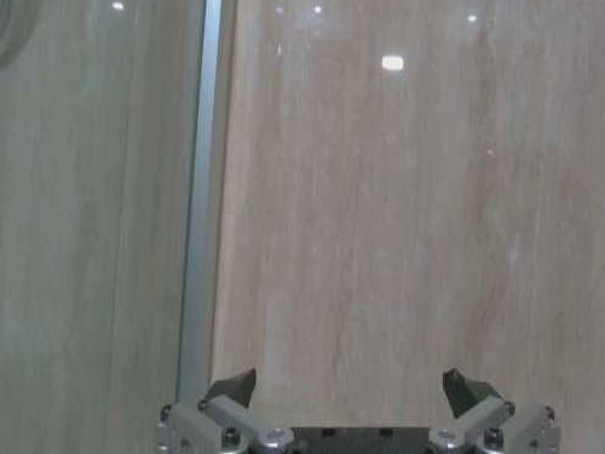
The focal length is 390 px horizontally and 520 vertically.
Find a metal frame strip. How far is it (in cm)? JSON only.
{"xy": [200, 207], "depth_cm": 52.2}
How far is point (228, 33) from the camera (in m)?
0.536
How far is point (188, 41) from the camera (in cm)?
52.4
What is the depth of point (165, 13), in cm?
51.1
